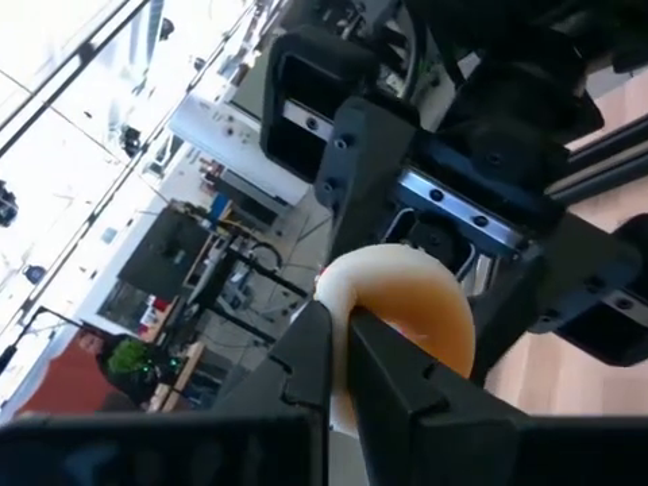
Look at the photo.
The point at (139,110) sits 438 cm from the camera.
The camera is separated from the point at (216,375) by 288 cm.
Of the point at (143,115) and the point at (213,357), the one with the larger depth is the point at (143,115).
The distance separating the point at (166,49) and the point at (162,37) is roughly 12 cm.
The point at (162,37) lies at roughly 434 cm from the camera.
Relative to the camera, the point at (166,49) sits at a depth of 441 cm.
